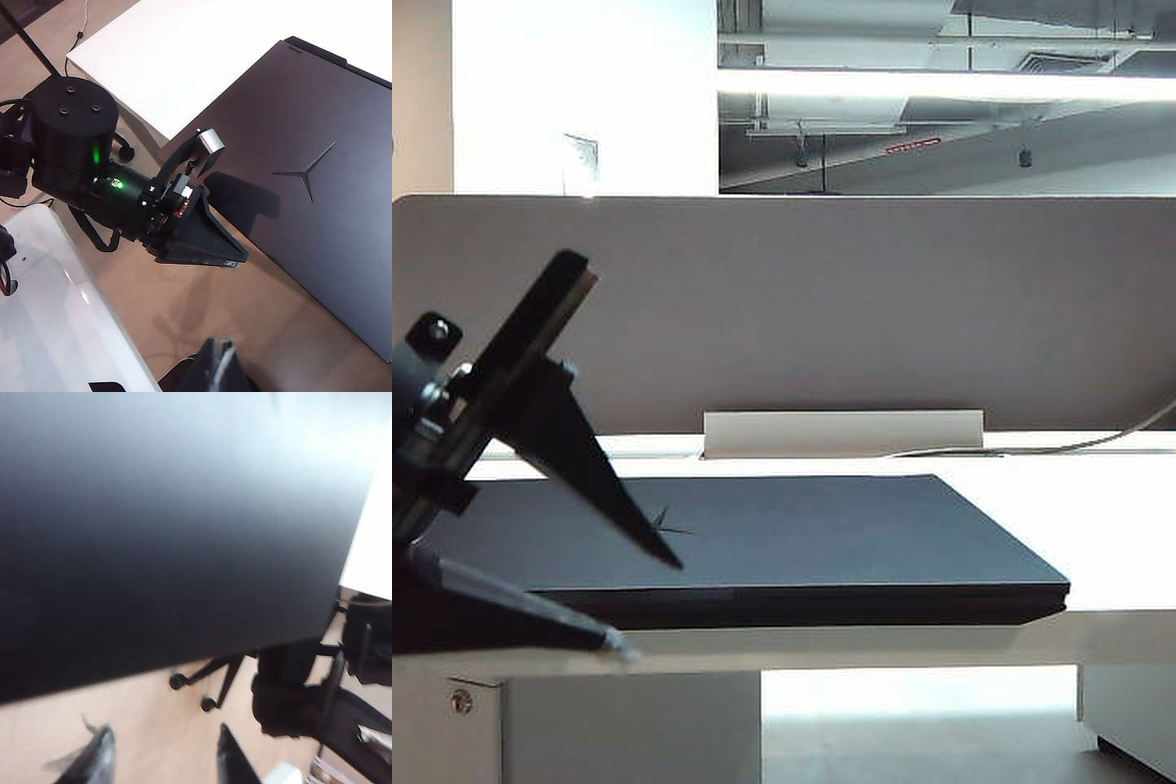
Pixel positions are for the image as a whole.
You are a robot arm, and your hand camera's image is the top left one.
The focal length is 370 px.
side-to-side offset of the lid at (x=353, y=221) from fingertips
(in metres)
0.106m to the right, roughly.
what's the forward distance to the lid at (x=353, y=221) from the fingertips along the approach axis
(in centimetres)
Something like 24.3cm.
